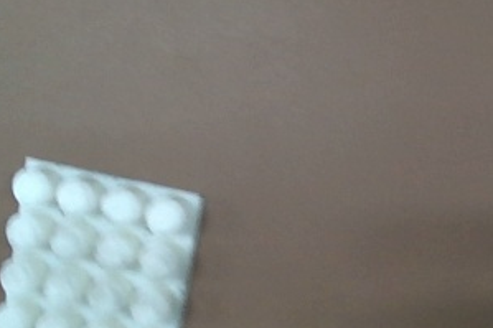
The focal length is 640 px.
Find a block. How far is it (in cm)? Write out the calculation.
Pixel: (96, 272)
Endpoints: (13, 254), (188, 285)
Span in pixels = √((188 - 13)² + (285 - 254)²) = 178 px
Real span ≈ 12.4 cm
Distance = focal length · real span / span in pixels = 640 · 12.4 / 178 = 44.6 cm
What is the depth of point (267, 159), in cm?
42.9
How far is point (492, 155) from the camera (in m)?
0.41
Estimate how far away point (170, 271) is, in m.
0.43
